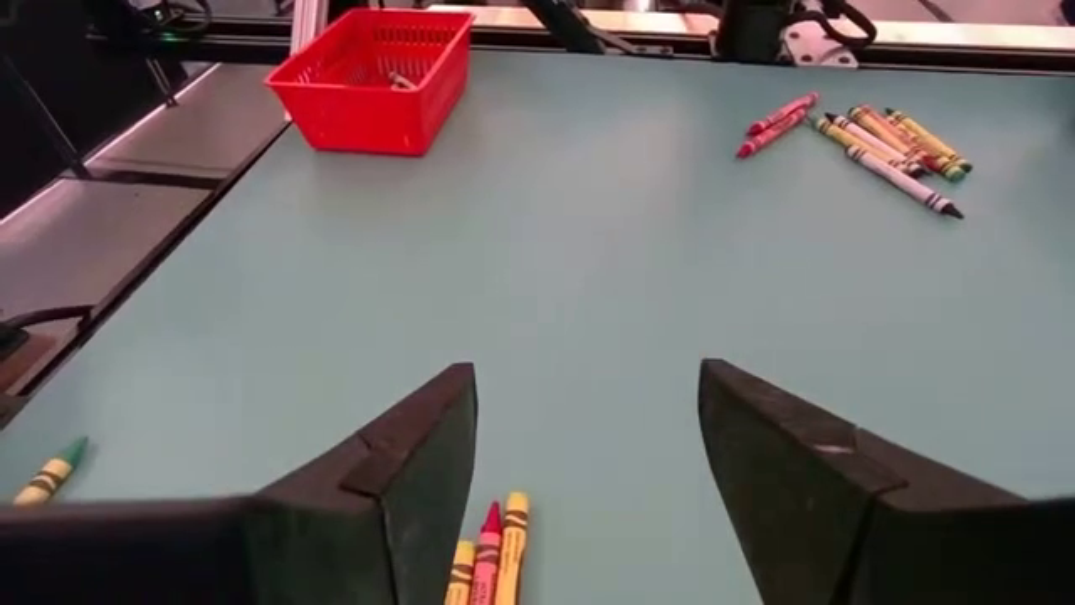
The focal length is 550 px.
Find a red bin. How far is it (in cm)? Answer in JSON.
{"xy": [356, 115], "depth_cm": 36.8}
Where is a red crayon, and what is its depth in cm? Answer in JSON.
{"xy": [808, 99], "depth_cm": 43.3}
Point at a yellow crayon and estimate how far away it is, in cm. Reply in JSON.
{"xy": [516, 510], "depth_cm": 20.3}
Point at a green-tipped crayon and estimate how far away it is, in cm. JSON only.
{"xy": [57, 469], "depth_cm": 21.8}
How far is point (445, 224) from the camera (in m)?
0.34
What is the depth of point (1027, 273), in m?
0.30
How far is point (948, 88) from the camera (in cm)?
45.5
